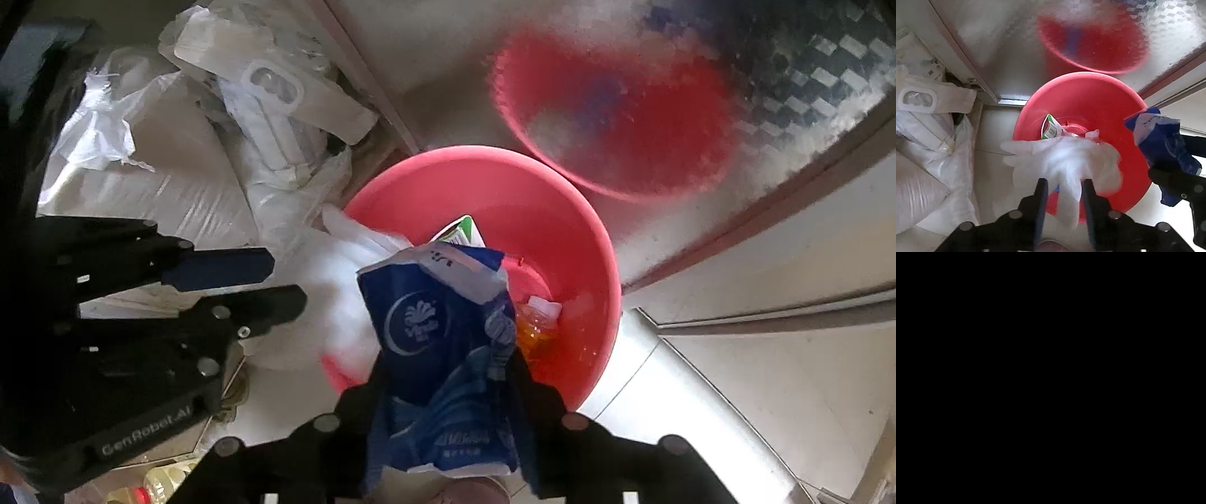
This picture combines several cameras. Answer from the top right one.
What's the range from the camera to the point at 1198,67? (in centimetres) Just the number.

13.9

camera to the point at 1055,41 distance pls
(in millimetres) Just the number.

172

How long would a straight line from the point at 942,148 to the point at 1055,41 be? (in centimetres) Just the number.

27.1

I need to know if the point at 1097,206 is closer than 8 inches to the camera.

yes

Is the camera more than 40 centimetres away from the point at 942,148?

no

